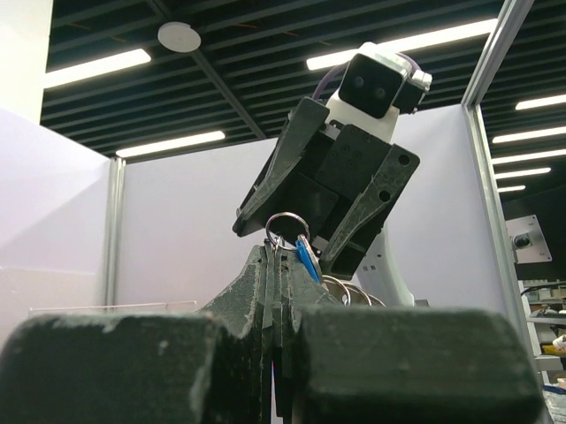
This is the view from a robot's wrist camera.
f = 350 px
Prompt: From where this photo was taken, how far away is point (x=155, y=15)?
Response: 182.9 centimetres.

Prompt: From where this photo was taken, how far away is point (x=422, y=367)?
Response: 3.2 centimetres.

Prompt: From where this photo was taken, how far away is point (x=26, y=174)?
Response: 77.3 centimetres.

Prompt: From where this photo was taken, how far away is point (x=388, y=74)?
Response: 24.1 centimetres.

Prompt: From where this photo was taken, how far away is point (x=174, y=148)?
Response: 322.3 centimetres.

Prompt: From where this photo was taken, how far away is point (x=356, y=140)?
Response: 25.2 centimetres.

